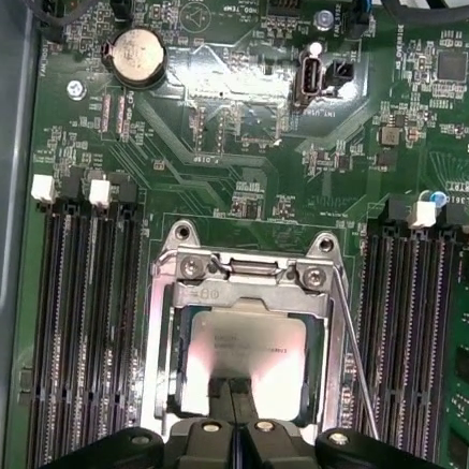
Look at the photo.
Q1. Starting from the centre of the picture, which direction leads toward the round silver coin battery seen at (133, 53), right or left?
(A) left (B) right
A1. A

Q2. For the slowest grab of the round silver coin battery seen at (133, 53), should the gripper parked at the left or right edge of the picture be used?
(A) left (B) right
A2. B

